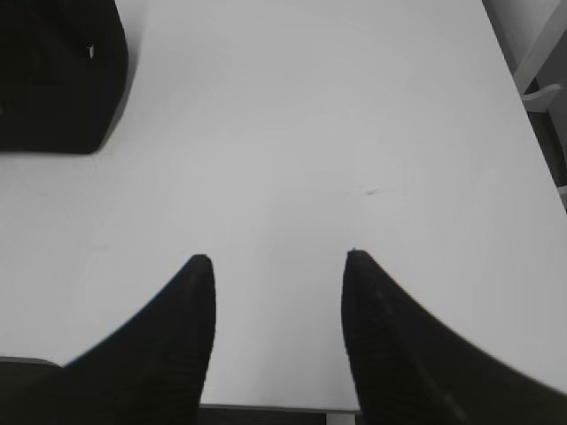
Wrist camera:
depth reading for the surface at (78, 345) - 31.6 centimetres
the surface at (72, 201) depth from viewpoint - 37.9 centimetres
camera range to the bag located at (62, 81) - 35.8 centimetres
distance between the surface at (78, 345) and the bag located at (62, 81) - 20.9 centimetres
